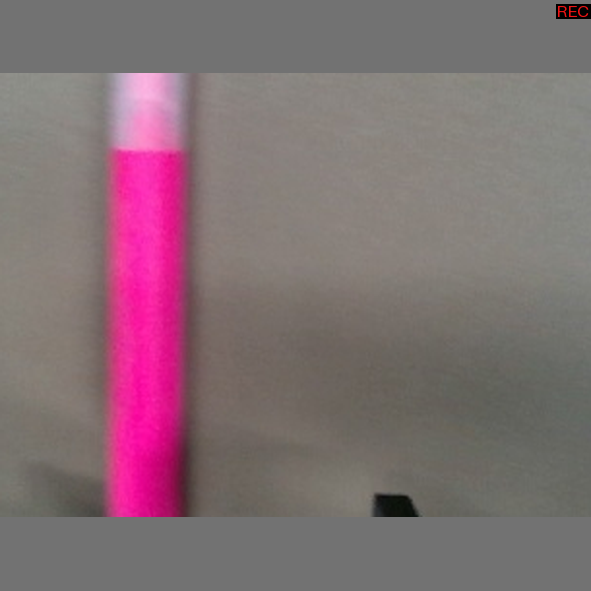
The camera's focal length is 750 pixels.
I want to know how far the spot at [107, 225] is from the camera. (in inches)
The spot at [107, 225] is at a depth of 6.5 inches.
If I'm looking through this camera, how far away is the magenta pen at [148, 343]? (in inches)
The depth of the magenta pen at [148, 343] is 6.3 inches.
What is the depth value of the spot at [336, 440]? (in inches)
The z-distance from the camera to the spot at [336, 440] is 6.9 inches.
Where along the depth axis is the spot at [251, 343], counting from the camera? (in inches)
The z-distance from the camera to the spot at [251, 343] is 6.7 inches.
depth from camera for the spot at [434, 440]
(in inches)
The z-distance from the camera to the spot at [434, 440] is 6.9 inches.
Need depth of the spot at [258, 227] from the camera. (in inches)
By my estimate, the spot at [258, 227] is 6.5 inches from the camera.
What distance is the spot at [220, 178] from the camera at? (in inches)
The distance between the lens and the spot at [220, 178] is 6.4 inches.
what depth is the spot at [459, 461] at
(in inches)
Looking through the camera, the spot at [459, 461] is about 7.0 inches away.
